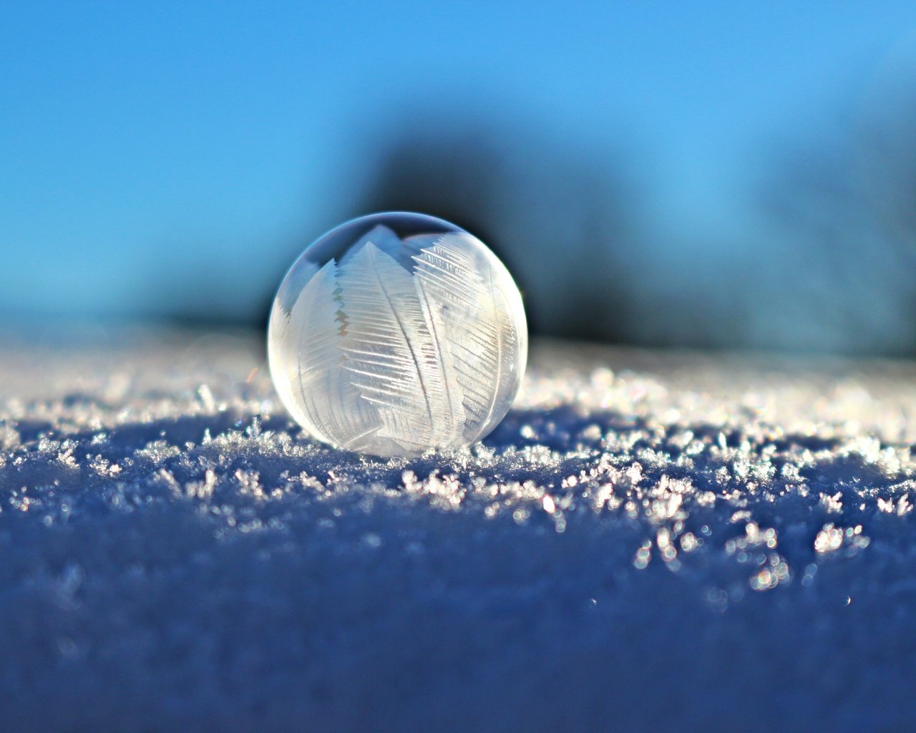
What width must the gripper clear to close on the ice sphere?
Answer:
Something like 4.0cm.
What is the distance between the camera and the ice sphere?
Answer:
Roughly 16.9cm from the viewpoint.
